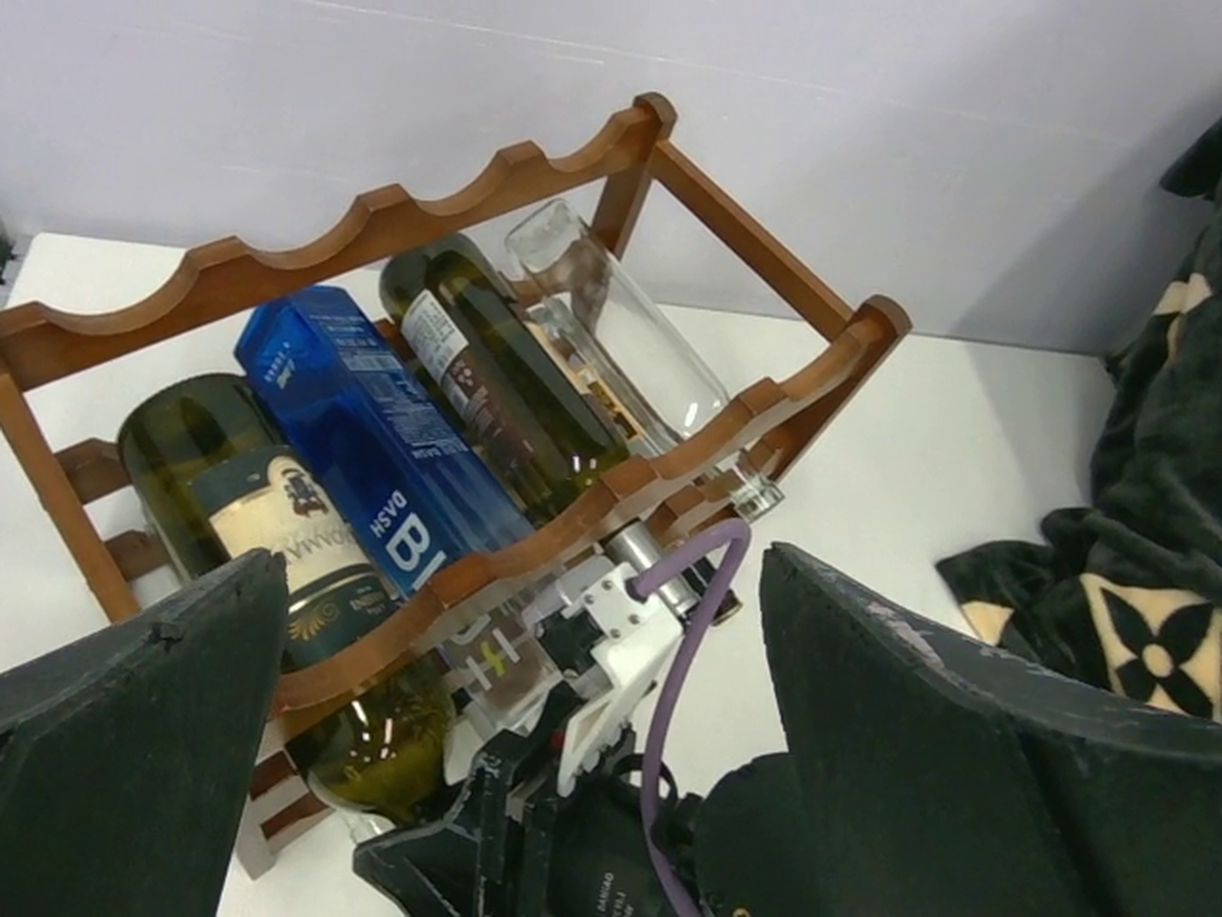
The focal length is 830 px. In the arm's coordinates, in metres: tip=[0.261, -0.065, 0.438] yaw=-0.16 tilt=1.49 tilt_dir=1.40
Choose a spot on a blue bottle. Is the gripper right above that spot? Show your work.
Blue bottle: pixel (426, 507)
Where the gripper would land: (417, 822)
Offset right in the image ≈ -0.007 m
Offset up in the image ≈ 0.144 m
Image right, in the arm's axes = (cos(yaw), sin(yaw)) = (cos(-0.16), sin(-0.16)) = (0.987, -0.159)
Image up, in the arm's axes = (-sin(yaw), cos(yaw)) = (0.159, 0.987)
Move = offset right · image right + offset up · image up = -0.007 · (0.987, -0.159) + 0.144 · (0.159, 0.987) = (0.016, 0.143) m
Goal = tip + move = (0.261, -0.065) + (0.016, 0.143) = (0.277, 0.078) m
Distance to move = √(0.016² + 0.143²) = 0.144 m
Lined up (within 0.02 m)? 0.144 ≥ 0.02, so no
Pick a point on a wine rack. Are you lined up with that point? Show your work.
Wine rack: pixel (27, 344)
Where the gripper would land: (417, 822)
Offset right in the image ≈ -0.187 m
Offset up in the image ≈ 0.174 m
Image right, in the arm's axes = (cos(yaw), sin(yaw)) = (cos(-0.16), sin(-0.16)) = (0.987, -0.159)
Image up, in the arm's axes = (-sin(yaw), cos(yaw)) = (0.159, 0.987)
Move = offset right · image right + offset up · image up = -0.187 · (0.987, -0.159) + 0.174 · (0.159, 0.987) = (-0.157, 0.201) m
Goal = tip + move = (0.261, -0.065) + (-0.157, 0.201) = (0.104, 0.136) m
Distance to move = √((-0.157)² + 0.201²) = 0.255 m
Lined up (within 0.02 m)? 0.255 ≥ 0.02, so no
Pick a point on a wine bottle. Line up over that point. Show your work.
Wine bottle: pixel (550, 438)
Where the gripper would land: (417, 822)
Offset right in the image ≈ 0.060 m
Offset up in the image ≈ 0.207 m
Image right, in the arm's axes = (cos(yaw), sin(yaw)) = (cos(-0.16), sin(-0.16)) = (0.987, -0.159)
Image up, in the arm's axes = (-sin(yaw), cos(yaw)) = (0.159, 0.987)
Move = offset right · image right + offset up · image up = 0.060 · (0.987, -0.159) + 0.207 · (0.159, 0.987) = (0.092, 0.195) m
Goal = tip + move = (0.261, -0.065) + (0.092, 0.195) = (0.353, 0.130) m
Distance to move = √(0.092² + 0.195²) = 0.216 m
Lined up already (within 0.02 m)? 0.216 ≥ 0.02, so no
